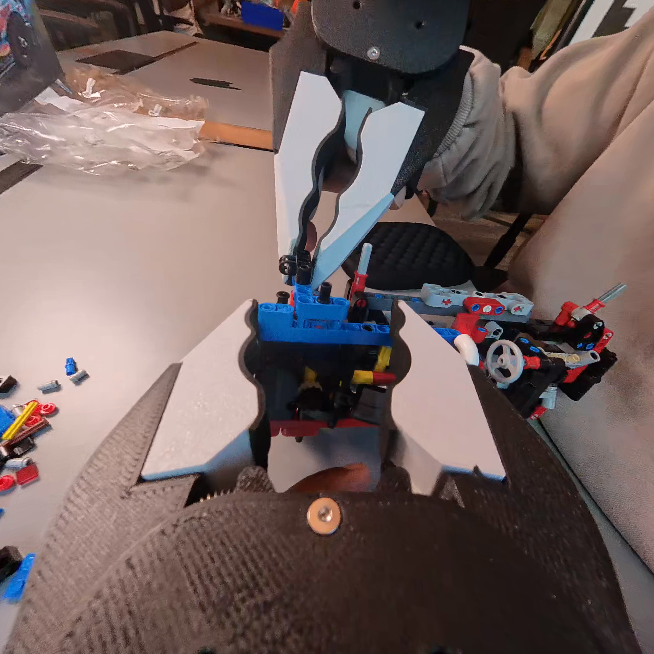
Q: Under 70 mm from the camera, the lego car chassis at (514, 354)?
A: No
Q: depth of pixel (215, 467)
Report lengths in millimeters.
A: 62
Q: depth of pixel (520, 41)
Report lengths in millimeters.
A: 795
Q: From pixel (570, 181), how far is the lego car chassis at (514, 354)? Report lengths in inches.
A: 10.8
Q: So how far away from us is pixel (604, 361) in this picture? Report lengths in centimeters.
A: 16.2
